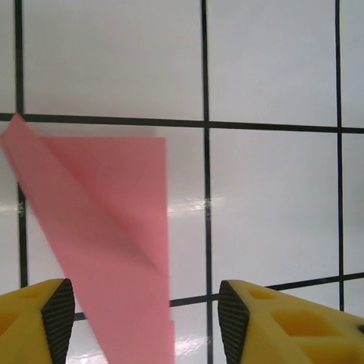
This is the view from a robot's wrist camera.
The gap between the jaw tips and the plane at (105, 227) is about 6.4 cm.
